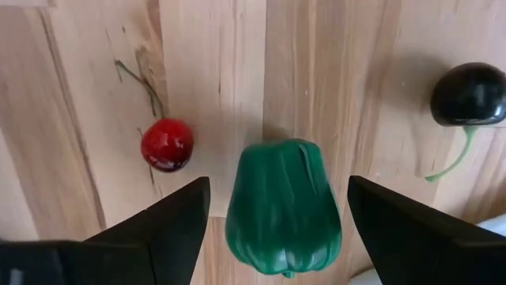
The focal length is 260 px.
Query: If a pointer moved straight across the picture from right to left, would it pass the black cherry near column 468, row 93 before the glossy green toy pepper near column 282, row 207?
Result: yes
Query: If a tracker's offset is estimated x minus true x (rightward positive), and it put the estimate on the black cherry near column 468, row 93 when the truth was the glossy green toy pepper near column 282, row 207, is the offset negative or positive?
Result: positive
